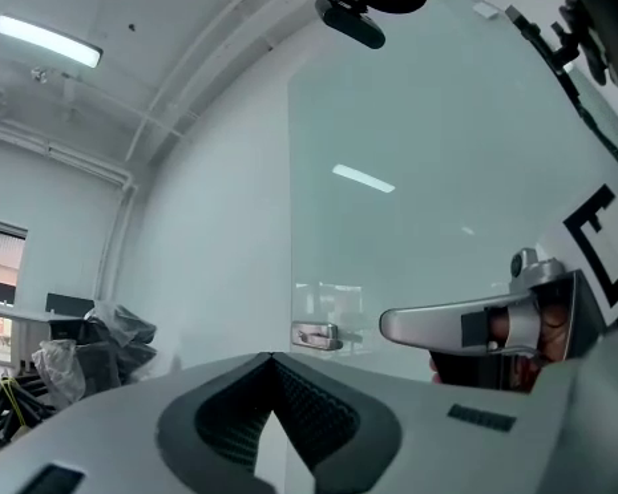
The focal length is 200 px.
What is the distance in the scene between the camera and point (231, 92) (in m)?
1.80

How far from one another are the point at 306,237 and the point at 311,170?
0.27m

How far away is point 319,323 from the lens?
581mm

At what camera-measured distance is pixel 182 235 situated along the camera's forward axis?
141.3 cm

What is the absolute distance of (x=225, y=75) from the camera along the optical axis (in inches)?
72.55

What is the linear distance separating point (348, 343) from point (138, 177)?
384.4 centimetres

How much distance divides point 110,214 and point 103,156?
922 mm

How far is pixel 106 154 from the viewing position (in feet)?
6.60

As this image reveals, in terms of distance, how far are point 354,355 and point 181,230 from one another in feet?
5.18

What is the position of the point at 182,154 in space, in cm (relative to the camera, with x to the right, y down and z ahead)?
(-153.7, -119.8, 209.6)

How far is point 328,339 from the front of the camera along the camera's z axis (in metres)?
0.53

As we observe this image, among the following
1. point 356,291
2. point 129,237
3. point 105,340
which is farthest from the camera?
point 129,237

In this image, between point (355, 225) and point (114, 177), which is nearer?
point (355, 225)

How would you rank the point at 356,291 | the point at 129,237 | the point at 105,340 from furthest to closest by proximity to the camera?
1. the point at 129,237
2. the point at 105,340
3. the point at 356,291

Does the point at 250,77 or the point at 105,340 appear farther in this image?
the point at 250,77

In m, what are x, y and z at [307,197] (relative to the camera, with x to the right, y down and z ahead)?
(-0.002, -0.187, 0.750)

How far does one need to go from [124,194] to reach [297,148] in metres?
3.16

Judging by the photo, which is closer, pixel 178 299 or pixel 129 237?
pixel 178 299

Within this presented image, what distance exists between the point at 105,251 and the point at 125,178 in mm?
1167

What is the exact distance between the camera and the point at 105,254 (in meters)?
1.95

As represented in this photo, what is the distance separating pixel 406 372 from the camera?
393mm

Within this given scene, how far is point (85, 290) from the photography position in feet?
5.36

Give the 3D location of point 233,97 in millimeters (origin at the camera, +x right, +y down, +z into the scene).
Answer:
(-717, -1568, 1720)
